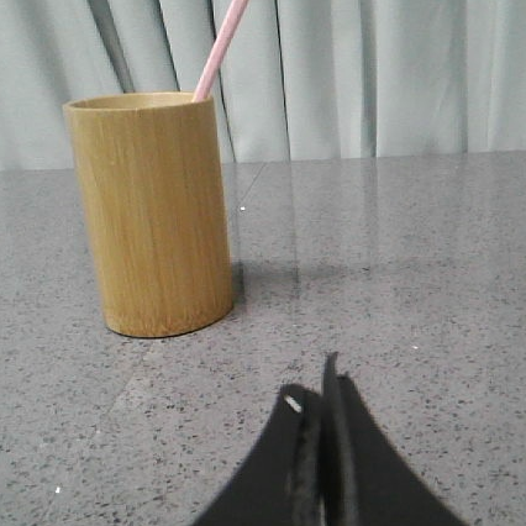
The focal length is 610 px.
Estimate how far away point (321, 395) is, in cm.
10.7
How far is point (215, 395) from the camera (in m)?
0.296
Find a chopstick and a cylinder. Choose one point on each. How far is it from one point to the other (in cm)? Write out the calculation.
Chopstick: at (226, 40), depth ≈ 32.9 cm
Cylinder: at (153, 211), depth ≈ 32.7 cm
Difference across the image ≈ 10.0 cm
Depth difference = 32.9 - 32.7 = 0.2 cm
Distance = √(difference across the image² + depth difference²) = √(10.0² + 0.2²) = 10.0 cm
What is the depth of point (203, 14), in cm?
72.3
